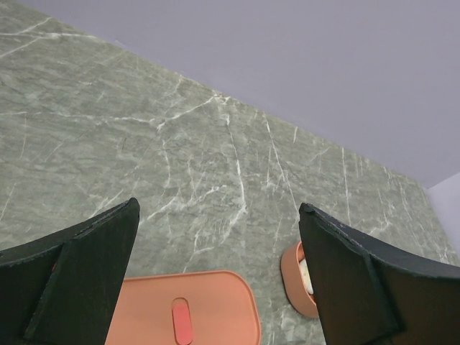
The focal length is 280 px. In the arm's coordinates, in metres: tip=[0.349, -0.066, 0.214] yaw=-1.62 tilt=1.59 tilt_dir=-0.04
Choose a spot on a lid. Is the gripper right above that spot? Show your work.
Lid: pixel (187, 310)
Going straight down, the gripper lands at: (127, 302)
Error right in the picture ~ 0.064 m
Error up in the picture ~ 0.002 m
Picture right, in the arm's axes = (cos(yaw), sin(yaw)) = (cos(-1.62), sin(-1.62)) = (-0.049, -0.999)
Picture up, in the arm's axes = (-sin(yaw), cos(yaw)) = (0.999, -0.049)
Move = error right * picture right + error up * picture up = 0.064 * (-0.049, -0.999) + 0.002 * (0.999, -0.049) = (-0.001, -0.064) m
New position = tip + move = (0.349, -0.066) + (-0.001, -0.064) = (0.348, -0.130) m
Distance to move = sqrt((-0.001)**2 + (-0.064)**2) = 0.064 m
Lined up (within 0.02 m)? 0.064 >= 0.02, so no
